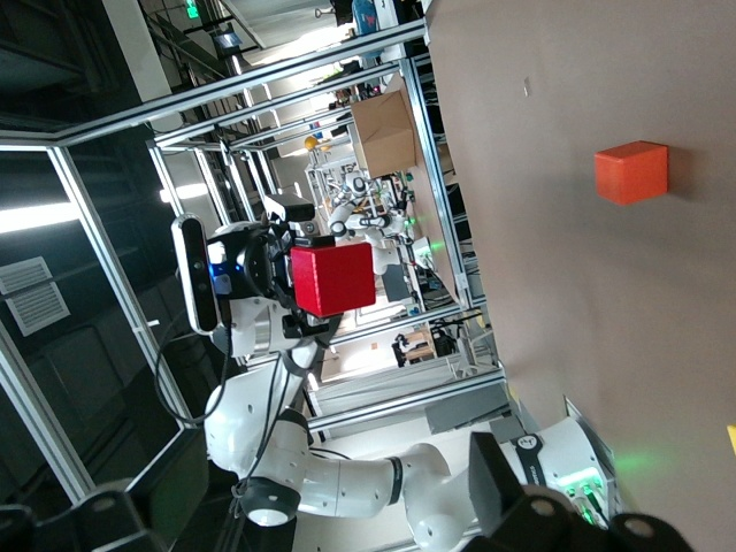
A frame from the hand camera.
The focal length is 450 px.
The forward distance from the fingertips along the gripper's pointing direction to the red block located at column 633, row 169 is 0.28 m.
In this image, the red block located at column 633, row 169 sits on the gripper's right.
From the wrist cam's viewpoint, getting the tool on the red block located at column 633, row 169 means going up.
